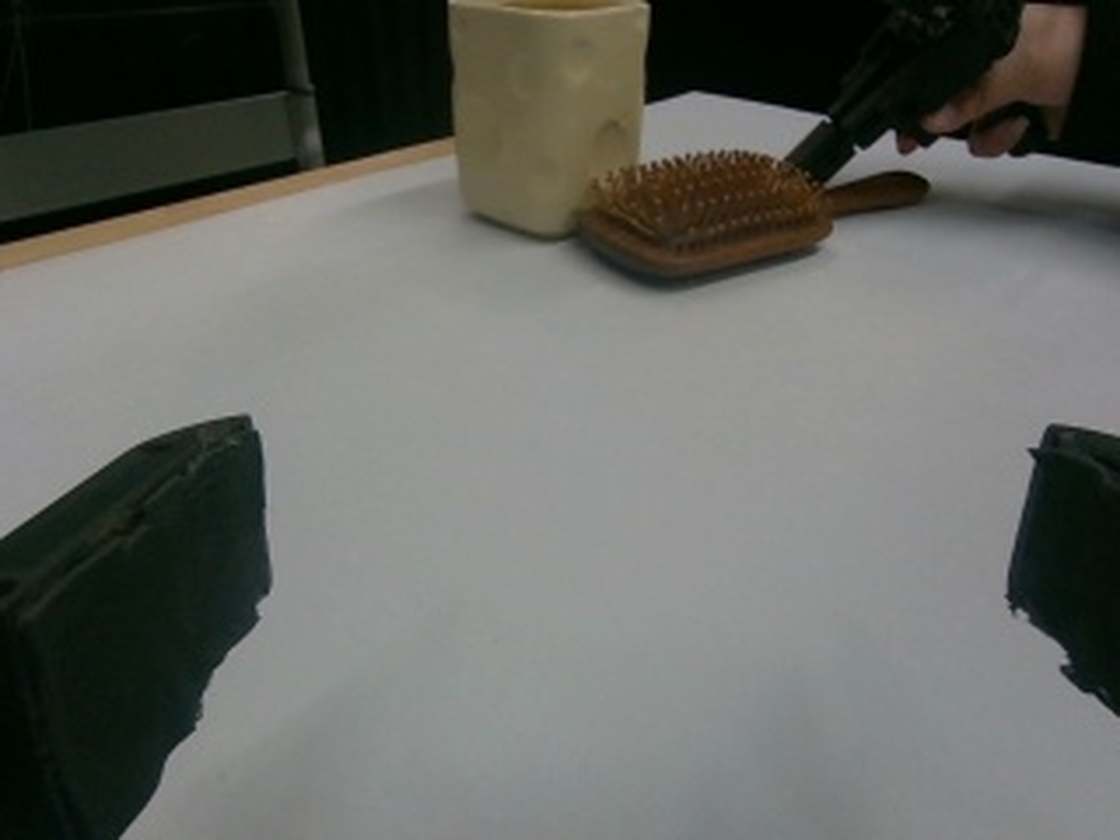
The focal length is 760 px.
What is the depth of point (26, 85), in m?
1.630
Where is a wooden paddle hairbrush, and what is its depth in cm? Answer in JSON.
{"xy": [698, 215], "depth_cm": 36.6}
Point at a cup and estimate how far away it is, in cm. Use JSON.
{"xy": [547, 54], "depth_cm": 35.0}
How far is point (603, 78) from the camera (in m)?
0.371
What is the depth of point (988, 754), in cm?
16.4
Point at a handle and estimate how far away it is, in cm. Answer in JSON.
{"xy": [890, 190], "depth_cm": 45.5}
